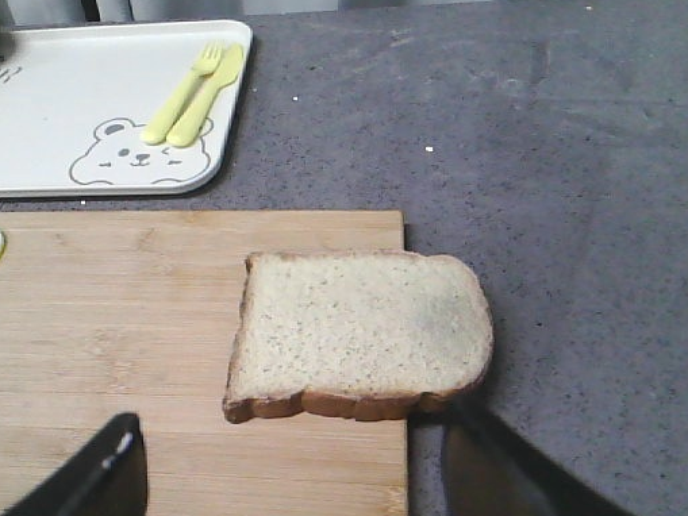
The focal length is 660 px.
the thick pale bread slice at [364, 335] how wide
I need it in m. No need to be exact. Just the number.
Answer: 0.14
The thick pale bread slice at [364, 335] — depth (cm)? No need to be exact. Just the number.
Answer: 36
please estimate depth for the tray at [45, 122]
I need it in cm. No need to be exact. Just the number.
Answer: 59
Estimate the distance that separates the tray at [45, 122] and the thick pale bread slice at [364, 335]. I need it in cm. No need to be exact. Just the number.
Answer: 39
